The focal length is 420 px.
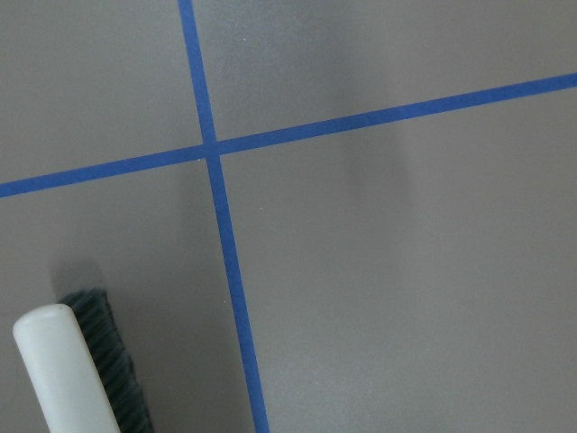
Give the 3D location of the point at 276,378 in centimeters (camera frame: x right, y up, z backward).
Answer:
(-0.9, -11.6, -29.5)

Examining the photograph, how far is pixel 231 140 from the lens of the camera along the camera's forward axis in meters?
0.296

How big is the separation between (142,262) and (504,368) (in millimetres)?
266

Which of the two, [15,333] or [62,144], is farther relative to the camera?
[62,144]

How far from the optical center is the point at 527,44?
0.292 m

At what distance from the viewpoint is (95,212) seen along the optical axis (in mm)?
299

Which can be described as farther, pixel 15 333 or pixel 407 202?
pixel 407 202

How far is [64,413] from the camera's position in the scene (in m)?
0.243

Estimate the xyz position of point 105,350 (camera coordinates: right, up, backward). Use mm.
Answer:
(-128, -94, -291)

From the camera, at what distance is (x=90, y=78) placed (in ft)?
0.979

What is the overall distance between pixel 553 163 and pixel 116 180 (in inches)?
12.15

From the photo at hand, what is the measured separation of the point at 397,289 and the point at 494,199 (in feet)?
0.304

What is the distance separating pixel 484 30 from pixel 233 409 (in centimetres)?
32.1

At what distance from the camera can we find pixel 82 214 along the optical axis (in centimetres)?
29.9

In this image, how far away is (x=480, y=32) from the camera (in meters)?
0.292

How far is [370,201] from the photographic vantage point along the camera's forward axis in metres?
0.294

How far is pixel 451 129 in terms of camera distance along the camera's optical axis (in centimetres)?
29.3

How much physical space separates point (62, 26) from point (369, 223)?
10.28 inches

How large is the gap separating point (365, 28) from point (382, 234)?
0.146 meters

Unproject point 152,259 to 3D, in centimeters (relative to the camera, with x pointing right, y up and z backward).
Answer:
(-9.8, -3.2, -29.8)

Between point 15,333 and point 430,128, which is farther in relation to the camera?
point 430,128
